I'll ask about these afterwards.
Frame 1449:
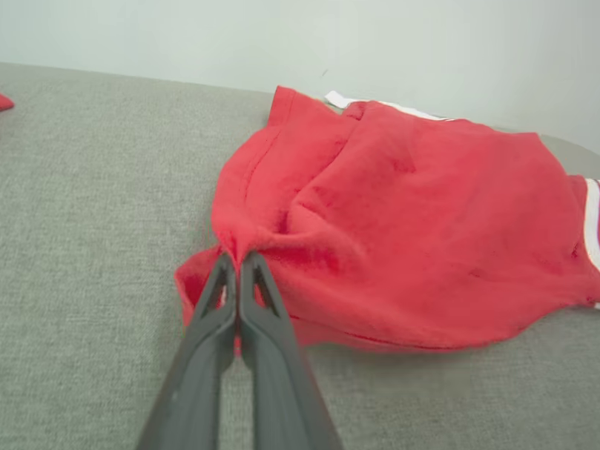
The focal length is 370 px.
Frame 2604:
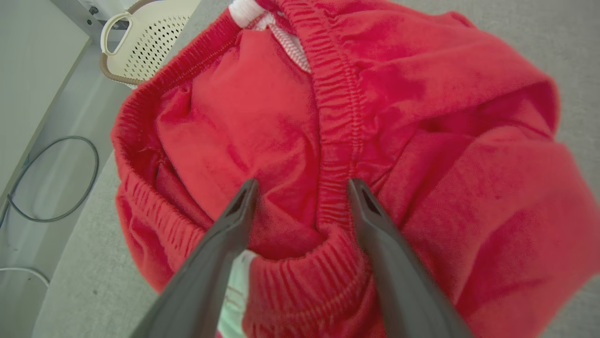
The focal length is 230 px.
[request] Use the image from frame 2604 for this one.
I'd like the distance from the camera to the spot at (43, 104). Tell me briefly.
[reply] About 58.8 centimeters from the camera.
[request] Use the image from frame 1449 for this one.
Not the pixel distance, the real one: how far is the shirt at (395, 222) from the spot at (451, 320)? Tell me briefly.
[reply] Close to 6.3 centimeters.
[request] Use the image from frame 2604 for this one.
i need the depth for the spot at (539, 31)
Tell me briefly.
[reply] The depth is 10.2 centimeters.
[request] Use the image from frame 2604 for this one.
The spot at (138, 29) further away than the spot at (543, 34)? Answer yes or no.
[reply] yes
